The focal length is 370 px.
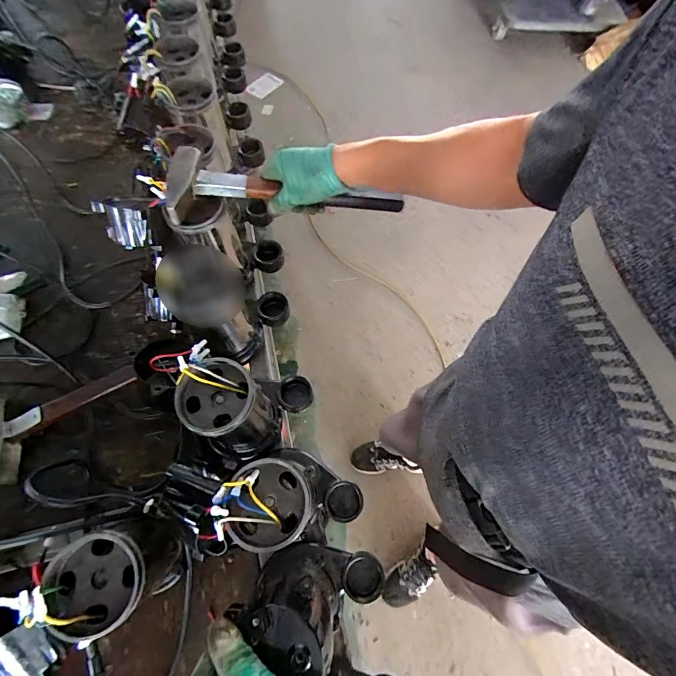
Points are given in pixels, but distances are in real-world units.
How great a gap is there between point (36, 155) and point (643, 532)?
1.071m

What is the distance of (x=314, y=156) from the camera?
1.564 feet

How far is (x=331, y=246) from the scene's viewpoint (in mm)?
1571

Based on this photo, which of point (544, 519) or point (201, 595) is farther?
point (201, 595)

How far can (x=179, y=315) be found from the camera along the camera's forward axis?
583mm

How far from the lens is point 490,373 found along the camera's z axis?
33.3cm

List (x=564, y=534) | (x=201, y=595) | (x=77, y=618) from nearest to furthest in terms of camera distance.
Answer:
(x=564, y=534) → (x=77, y=618) → (x=201, y=595)

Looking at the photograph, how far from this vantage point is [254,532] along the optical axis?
1.293 ft

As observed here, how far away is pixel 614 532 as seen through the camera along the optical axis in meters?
0.204

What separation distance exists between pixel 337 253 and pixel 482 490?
1361 mm

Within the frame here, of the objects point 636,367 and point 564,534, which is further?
point 564,534

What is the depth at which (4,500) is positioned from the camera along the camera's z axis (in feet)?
1.796

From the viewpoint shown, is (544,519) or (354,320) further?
(354,320)

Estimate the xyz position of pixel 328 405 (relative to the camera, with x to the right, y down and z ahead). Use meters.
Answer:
(-0.034, 0.251, 1.383)

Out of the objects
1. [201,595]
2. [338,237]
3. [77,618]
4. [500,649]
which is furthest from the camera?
[338,237]

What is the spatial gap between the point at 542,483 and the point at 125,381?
54.6 cm

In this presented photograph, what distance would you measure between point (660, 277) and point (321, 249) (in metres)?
1.437

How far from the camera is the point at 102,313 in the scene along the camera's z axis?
63.7cm

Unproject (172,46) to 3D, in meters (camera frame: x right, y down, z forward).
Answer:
(-0.298, -0.525, 0.666)

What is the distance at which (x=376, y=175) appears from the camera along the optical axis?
19.16 inches

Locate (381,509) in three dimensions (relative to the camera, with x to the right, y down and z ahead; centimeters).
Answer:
(14.7, 58.4, 126.4)

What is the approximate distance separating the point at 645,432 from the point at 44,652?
549 millimetres

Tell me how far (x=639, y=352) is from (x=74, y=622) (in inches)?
20.07
